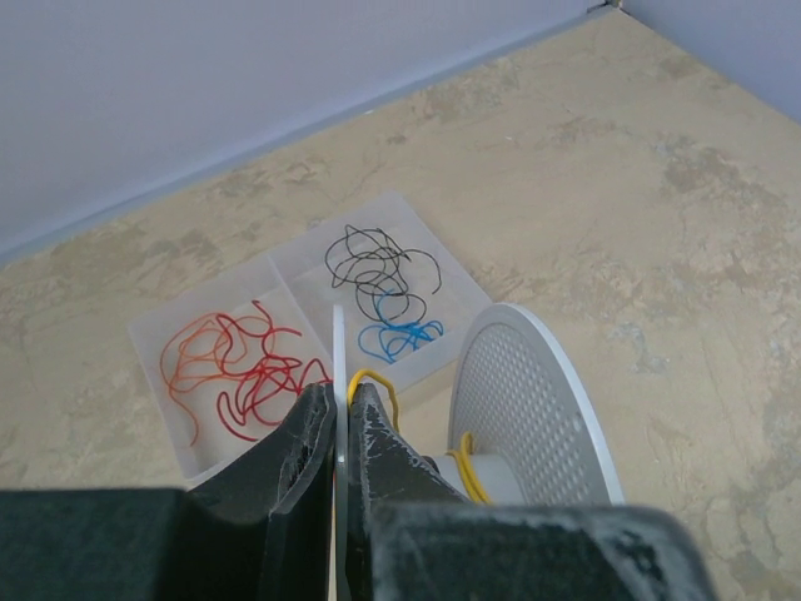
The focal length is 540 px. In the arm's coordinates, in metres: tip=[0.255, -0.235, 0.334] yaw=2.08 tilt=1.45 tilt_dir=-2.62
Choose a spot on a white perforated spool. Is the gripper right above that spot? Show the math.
White perforated spool: pixel (522, 407)
Spot straight below the gripper: (404, 581)
Offset right in the picture ≈ 0.055 m
Offset up in the picture ≈ 0.014 m
Picture right, in the arm's axes = (cos(yaw), sin(yaw)) = (cos(2.08), sin(2.08)) = (-0.487, 0.873)
Picture up, in the arm's axes = (-sin(yaw), cos(yaw)) = (-0.873, -0.487)
Move = offset right × picture right + offset up × picture up = 0.055 × (-0.487, 0.873) + 0.014 × (-0.873, -0.487) = (-0.039, 0.041) m
Goal = tip + move = (0.255, -0.235) + (-0.039, 0.041) = (0.216, -0.194) m
Length of the move = √((-0.039)² + 0.041²) = 0.057 m
Lined up (within 0.02 m)? 0.057 ≥ 0.02, so no
